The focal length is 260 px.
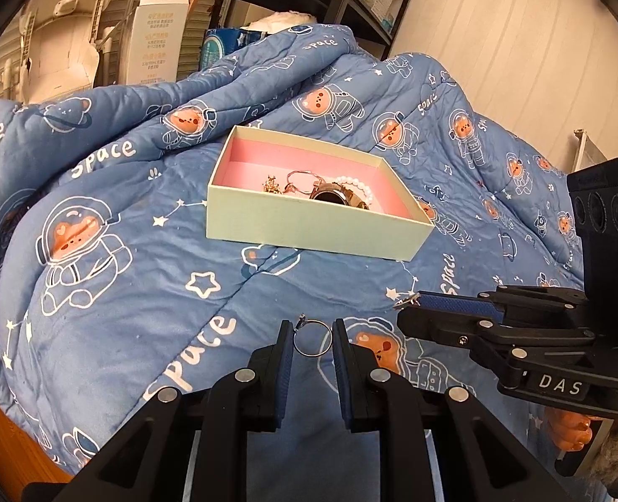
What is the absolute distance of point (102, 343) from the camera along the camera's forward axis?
0.332 ft

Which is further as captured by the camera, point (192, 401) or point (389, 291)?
point (389, 291)

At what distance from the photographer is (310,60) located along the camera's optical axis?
1.120ft

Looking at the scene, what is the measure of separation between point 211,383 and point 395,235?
0.186 m

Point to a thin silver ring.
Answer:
[312, 343]

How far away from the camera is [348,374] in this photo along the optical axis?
79 millimetres

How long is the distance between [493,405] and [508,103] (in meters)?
1.488

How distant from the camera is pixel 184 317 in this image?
13.7cm

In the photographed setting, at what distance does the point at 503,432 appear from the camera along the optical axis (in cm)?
4.1

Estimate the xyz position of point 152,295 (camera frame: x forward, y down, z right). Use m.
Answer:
(0.137, 0.026, -0.098)

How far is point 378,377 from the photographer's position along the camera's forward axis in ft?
0.245

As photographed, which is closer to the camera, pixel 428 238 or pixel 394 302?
pixel 394 302

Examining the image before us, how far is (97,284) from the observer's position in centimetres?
12.2

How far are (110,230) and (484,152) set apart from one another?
25.65 inches

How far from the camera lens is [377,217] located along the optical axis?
204mm

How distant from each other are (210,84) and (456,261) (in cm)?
42.2

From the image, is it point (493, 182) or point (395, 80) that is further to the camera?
point (493, 182)

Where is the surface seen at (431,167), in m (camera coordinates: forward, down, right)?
(0.444, -0.164, 0.238)
